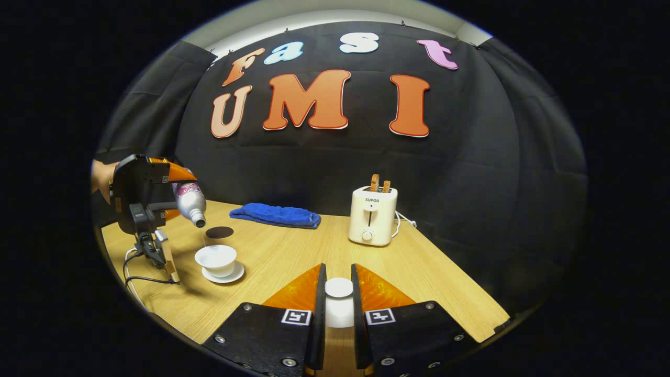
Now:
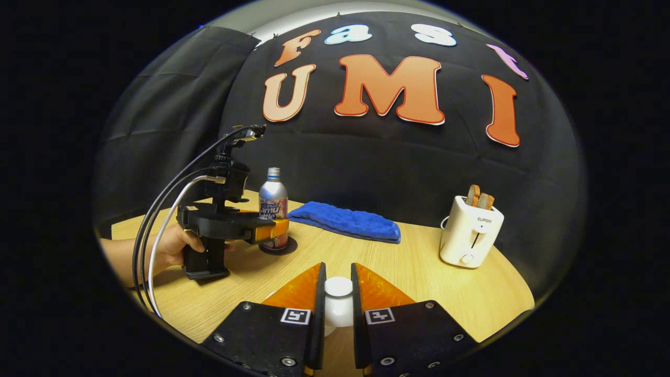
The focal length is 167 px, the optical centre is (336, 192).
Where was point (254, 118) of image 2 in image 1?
[204, 135]
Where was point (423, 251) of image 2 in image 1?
[337, 234]
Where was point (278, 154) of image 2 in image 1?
[223, 166]
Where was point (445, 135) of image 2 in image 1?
[351, 136]
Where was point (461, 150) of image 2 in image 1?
[366, 146]
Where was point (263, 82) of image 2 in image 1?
[212, 102]
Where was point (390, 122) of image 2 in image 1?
[305, 131]
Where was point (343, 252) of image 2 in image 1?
[266, 236]
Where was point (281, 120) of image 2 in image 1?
[224, 136]
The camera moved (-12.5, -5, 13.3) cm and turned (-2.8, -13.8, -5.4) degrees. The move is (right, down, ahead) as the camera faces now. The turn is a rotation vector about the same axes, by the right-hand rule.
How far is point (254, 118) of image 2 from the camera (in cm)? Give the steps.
In image 1: (204, 135)
Lens distortion: too large to triangulate
Estimated depth: about 70.5 cm
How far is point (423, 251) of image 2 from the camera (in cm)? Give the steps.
In image 1: (337, 234)
Lens distortion: too large to triangulate
Estimated depth: about 39.2 cm
